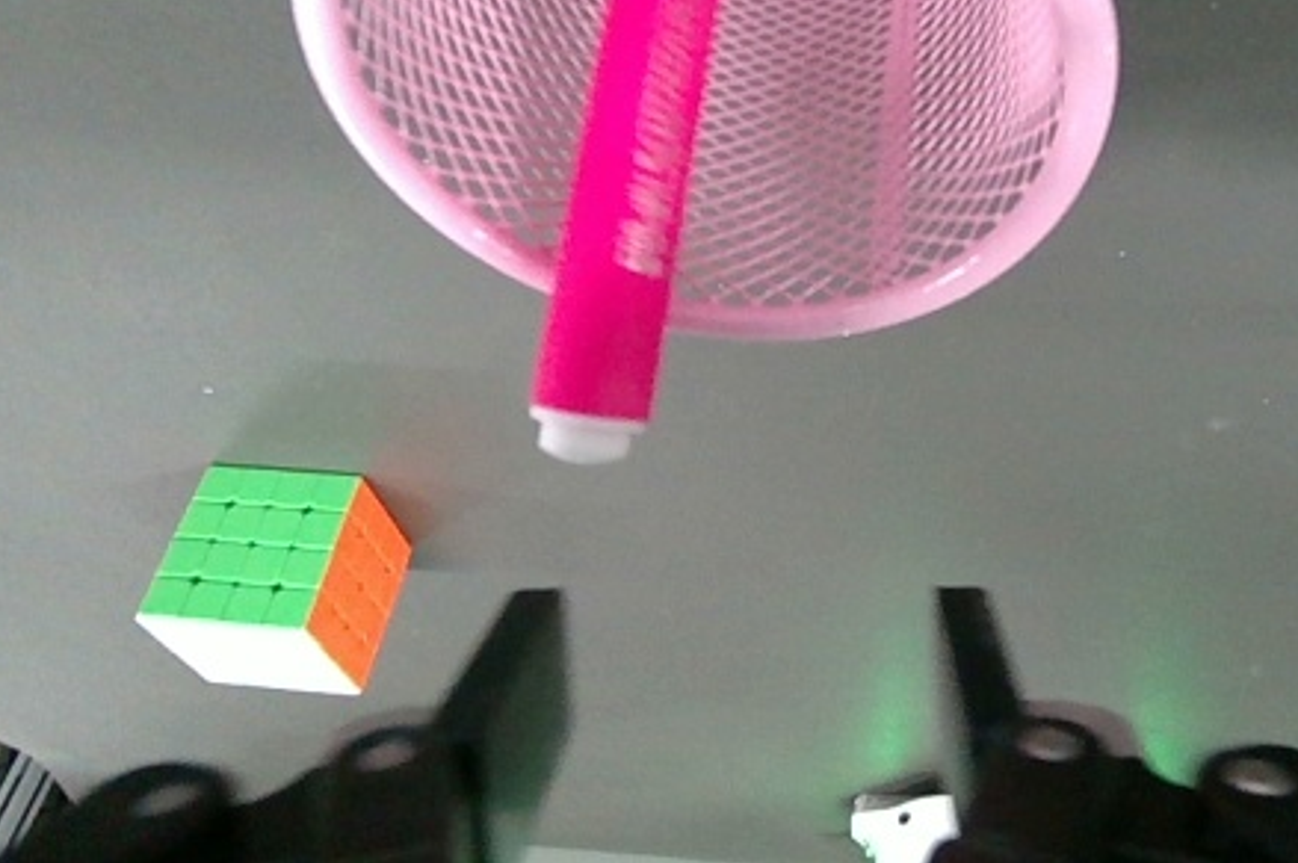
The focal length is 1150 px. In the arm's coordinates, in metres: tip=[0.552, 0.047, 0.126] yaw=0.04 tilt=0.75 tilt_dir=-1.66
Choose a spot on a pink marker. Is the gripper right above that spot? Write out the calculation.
Pink marker: pixel (598, 356)
Going straight down, the gripper lands at: (841, 93)
Gap right in the picture ~ -0.012 m
Gap up in the picture ~ 0.072 m (as if seen from straight overhead; perspective puts the point's pixel below the landing spot)
Picture right, in the arm's axes = (cos(yaw), sin(yaw)) = (cos(0.04), sin(0.04)) = (0.999, 0.040)
Picture up, in the arm's axes = (-sin(yaw), cos(yaw)) = (-0.040, 0.999)
Move = gap right * picture right + gap up * picture up = -0.012 * (0.999, 0.040) + 0.072 * (-0.040, 0.999) = (-0.015, 0.071) m
Goal = tip + move = (0.552, 0.047) + (-0.015, 0.071) = (0.537, 0.118) m
Length of the move = sqrt((-0.015)**2 + 0.071**2) = 0.073 m
Lined up (within 0.02 m)? 0.073 >= 0.02, so no
